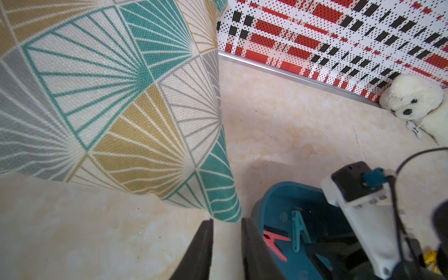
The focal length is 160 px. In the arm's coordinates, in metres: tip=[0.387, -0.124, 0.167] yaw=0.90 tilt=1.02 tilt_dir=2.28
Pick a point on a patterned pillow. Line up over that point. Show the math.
Patterned pillow: at (111, 97)
Spot straight below the gripper: (195, 232)
Offset right in the image ≈ -0.088 m
Offset up in the image ≈ 0.080 m
Image right, in the arm's axes = (cos(yaw), sin(yaw)) = (cos(0.90), sin(0.90)) = (0.622, 0.783)
Image up, in the arm's axes = (-sin(yaw), cos(yaw)) = (-0.783, 0.622)
Move = offset right × image right + offset up × image up = -0.088 × (0.622, 0.783) + 0.080 × (-0.783, 0.622) = (-0.117, -0.019) m
New position = tip + move = (0.387, -0.124) + (-0.117, -0.019) = (0.270, -0.143) m
Length of the move = √((-0.117)² + (-0.019)²) = 0.119 m
Lined up before the move (within 0.02 m)? 0.119 ≥ 0.02, so no
